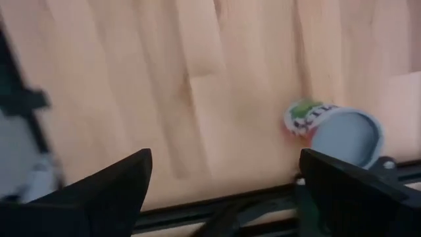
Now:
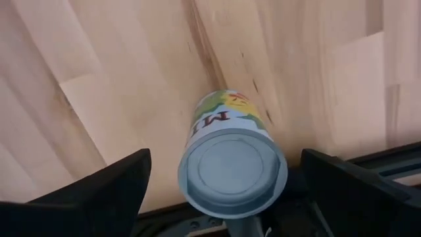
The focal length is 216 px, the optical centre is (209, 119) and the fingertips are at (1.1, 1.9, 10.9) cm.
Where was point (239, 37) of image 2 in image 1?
[327, 62]
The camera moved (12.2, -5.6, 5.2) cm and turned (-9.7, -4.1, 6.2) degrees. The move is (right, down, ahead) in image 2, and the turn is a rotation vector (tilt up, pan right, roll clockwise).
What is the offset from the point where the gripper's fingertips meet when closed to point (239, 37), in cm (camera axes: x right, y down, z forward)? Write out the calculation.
Match in image 1: (327, 62)
Lens distortion: small
With the camera's turn undone = (327, 62) rotated by (9.7, 4.1, -6.2) degrees = (347, 2)
Shift in x = 347 - 239 = 108 px
Pixels from centre = 347 - 209 = 138 px
Depth = (focal length · move right - pixels from centre · move ahead) / shift = (216 · 12.2 - 138 · 5.2) / 108 = (2635.2 - 717.6) / 108 = 1917.6 / 108 = 17.8 cm
Right of the camera = (x - centre x) · depth / focal length = (239 - 209) · 17.8 / 216 = 2.5 cm
Down from the camera = (y - centre y) · depth / focal length = (37 - 119) · 17.8 / 216 = -6.8 cm
From the fingertips = (right, down, depth) - fingertips = (2.5, -6.8, 17.8) - (1.1, 1.9, 10.9) = (1.4, -8.7, 6.9) cm
Would the fingertips close on that exact spot? no
